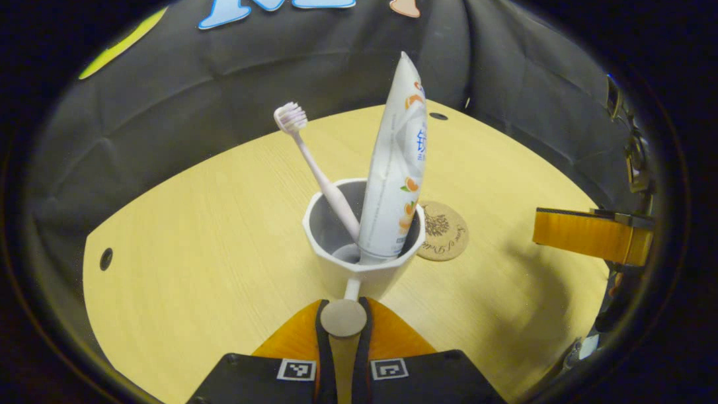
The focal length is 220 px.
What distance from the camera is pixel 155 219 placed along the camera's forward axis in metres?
0.235

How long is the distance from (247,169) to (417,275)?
1.069ft

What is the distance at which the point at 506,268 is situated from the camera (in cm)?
22.2

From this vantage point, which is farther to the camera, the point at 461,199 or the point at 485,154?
the point at 485,154

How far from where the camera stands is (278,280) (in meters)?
0.197

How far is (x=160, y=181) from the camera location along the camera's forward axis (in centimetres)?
34.9

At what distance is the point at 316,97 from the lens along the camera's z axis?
0.480 meters

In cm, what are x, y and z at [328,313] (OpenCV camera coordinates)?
(-1.5, 6.9, 9.9)

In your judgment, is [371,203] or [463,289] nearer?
[371,203]

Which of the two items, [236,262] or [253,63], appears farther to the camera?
[253,63]

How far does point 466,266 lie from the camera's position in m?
0.224

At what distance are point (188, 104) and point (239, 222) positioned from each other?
349mm

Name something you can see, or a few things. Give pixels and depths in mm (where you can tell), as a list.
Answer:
- toothpaste tube (395,162)
- desktop (212,248): 213 mm
- coaster (443,230): 256 mm
- white cup (361,262)
- pale pink toothbrush (317,169)

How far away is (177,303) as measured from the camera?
149 millimetres

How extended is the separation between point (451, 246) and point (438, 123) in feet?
1.394

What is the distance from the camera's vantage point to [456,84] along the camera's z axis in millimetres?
694

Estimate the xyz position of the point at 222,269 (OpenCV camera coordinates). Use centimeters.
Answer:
(-15.6, 8.7, 19.5)

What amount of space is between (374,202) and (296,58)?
1.606 feet
